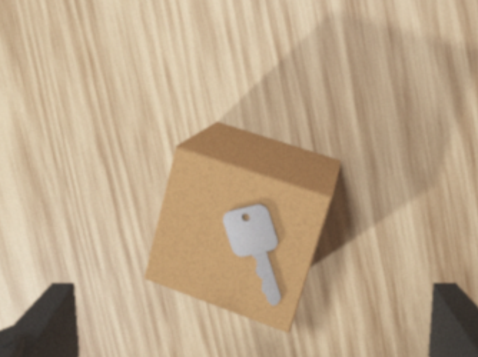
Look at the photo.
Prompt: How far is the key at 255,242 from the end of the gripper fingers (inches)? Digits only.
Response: 4.0

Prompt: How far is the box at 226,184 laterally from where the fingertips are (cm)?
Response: 1.3 left

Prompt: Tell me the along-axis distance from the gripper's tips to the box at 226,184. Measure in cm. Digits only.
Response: 10.6

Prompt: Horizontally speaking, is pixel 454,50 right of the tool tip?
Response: Yes.

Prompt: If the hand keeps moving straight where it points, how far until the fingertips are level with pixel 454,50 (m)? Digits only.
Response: 0.154

